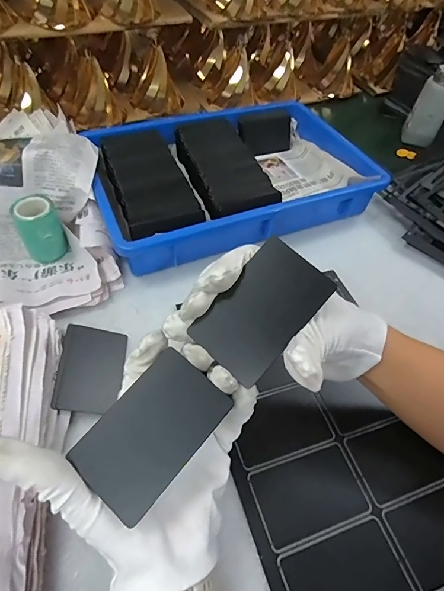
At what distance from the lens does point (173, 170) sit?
49.5 centimetres

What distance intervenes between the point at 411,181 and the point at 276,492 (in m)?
0.441

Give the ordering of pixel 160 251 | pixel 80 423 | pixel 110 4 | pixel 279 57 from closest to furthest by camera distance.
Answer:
1. pixel 80 423
2. pixel 160 251
3. pixel 110 4
4. pixel 279 57

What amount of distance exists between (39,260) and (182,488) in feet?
1.013

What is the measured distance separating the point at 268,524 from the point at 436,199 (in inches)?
17.19

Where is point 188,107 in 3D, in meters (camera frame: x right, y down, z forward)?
(-0.060, -0.342, 0.665)

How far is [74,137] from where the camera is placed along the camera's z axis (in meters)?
0.454

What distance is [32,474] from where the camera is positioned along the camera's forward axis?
0.622 ft

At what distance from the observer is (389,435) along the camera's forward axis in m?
0.342

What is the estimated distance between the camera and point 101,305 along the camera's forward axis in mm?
402

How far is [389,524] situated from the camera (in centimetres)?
29.9

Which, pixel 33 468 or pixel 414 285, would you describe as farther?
pixel 414 285

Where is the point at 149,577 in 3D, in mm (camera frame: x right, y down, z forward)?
(-40, 155, 208)

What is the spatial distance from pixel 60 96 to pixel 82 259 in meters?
0.401

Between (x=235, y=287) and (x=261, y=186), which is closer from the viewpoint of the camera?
(x=235, y=287)

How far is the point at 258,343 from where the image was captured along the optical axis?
0.769 ft

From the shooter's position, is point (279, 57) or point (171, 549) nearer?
point (171, 549)

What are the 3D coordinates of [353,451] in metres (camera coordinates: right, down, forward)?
(0.116, 0.137, 0.332)

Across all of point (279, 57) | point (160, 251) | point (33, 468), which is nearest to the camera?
point (33, 468)

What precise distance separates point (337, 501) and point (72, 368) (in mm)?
256

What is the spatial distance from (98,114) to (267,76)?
344mm

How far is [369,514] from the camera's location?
0.302 meters

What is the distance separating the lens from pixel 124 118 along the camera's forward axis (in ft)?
2.031
